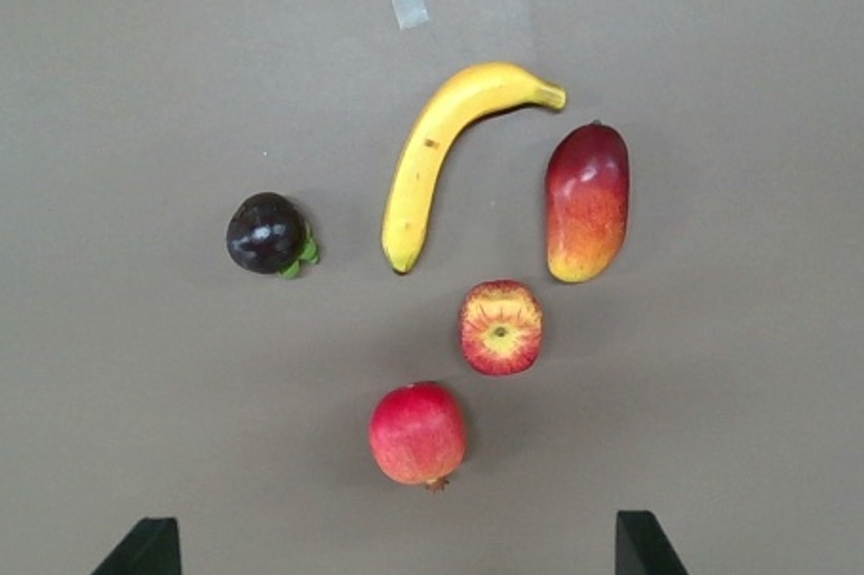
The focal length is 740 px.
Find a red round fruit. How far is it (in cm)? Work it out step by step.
Position in the image: (415, 433)
Edge pixels: (417, 383), (417, 484)
Size in the image = 484 - 383 = 101 px
True size ≈ 7.7 cm
Depth = focal length × true size / size in the image = 740 × 7.7 / 101 = 56.4 cm
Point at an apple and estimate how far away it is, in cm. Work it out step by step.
Position in the image: (501, 311)
Edge pixels: (500, 280), (500, 374)
Size in the image = 374 - 280 = 94 px
True size ≈ 7.0 cm
Depth = focal length × true size / size in the image = 740 × 7.0 / 94 = 55.1 cm
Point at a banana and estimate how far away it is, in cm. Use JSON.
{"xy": [484, 90], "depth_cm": 55.2}
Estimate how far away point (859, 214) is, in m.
0.593
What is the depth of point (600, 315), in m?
0.609
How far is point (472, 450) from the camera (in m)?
0.628
